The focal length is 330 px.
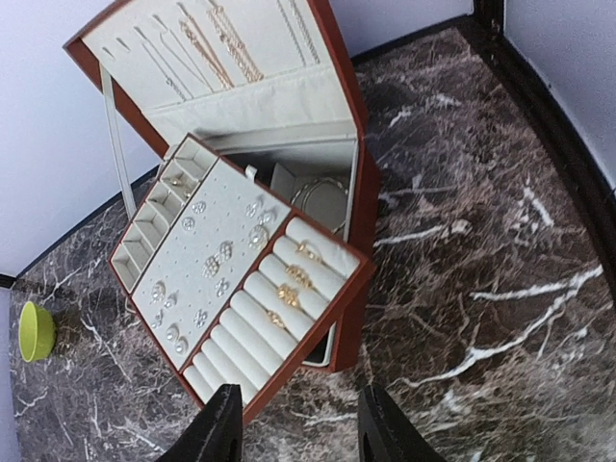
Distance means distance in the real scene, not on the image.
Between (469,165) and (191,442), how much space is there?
0.281 meters

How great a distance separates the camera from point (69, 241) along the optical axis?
0.521 m

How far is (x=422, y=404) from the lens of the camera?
0.221m

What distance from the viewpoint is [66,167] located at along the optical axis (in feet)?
1.349

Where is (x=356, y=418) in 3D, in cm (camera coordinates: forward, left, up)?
(23.9, -4.7, -15.3)

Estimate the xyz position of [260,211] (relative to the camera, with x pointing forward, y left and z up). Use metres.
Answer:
(0.229, 0.027, 0.014)

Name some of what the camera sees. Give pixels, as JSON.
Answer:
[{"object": "thin wire hoop", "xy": [322, 200]}]

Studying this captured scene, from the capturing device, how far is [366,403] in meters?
0.085

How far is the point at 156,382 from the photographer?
13.35 inches

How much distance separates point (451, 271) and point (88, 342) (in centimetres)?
50.0

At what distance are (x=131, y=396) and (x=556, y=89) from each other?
62.7cm

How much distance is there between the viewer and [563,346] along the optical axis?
7.25 inches

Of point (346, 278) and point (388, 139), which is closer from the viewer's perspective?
point (346, 278)

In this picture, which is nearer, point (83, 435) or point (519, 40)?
point (519, 40)

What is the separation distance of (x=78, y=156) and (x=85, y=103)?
0.107 m

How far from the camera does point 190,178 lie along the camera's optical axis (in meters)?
0.276

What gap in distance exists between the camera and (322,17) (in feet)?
0.565

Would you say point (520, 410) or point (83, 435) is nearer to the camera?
point (520, 410)
